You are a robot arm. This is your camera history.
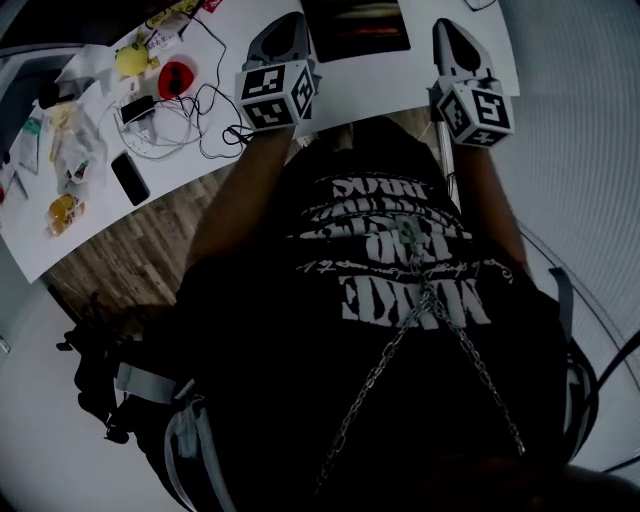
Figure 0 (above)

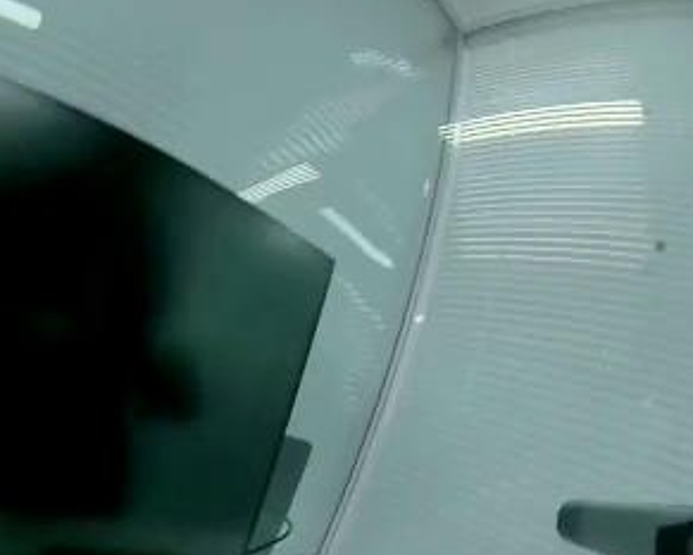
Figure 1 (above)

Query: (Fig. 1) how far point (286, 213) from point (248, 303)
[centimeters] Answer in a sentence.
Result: Point (286, 213) and point (248, 303) are 31.9 cm apart.
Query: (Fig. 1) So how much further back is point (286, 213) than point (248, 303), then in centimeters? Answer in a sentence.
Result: The additional distance from the camera to point (286, 213), beyond point (248, 303), is 29.3 cm.
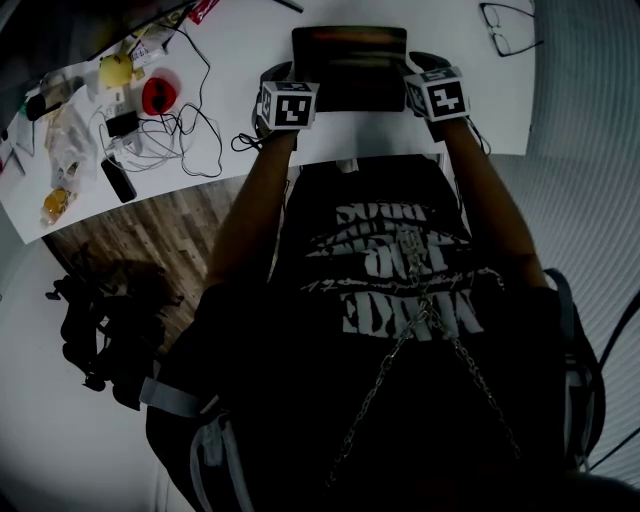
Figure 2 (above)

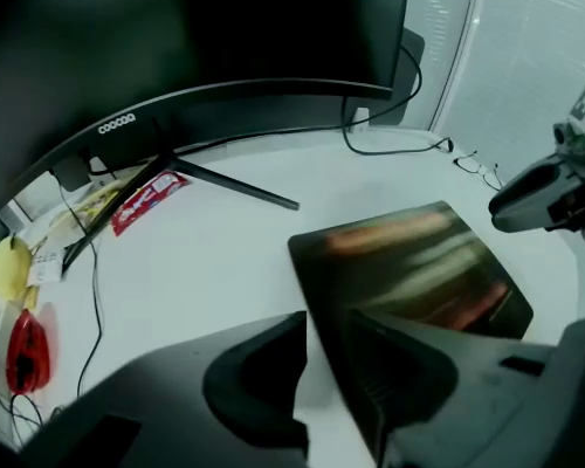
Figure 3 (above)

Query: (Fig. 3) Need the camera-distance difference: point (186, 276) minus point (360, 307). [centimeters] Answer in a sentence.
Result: The front-to-back separation from point (360, 307) back to point (186, 276) is 2.6 cm.
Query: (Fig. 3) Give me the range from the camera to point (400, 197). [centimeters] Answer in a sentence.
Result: Point (400, 197) appears at a camera distance of 21.3 cm.
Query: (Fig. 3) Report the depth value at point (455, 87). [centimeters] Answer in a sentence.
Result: Point (455, 87) lies at roughly 31.4 cm from the camera.
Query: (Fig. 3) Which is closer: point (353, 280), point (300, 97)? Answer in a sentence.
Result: Of point (353, 280) and point (300, 97), the lower depth value goes to point (353, 280).
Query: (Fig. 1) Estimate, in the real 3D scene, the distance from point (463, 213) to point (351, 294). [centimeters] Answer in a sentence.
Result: The vector from point (463, 213) to point (351, 294) has a length of 40.3 cm.
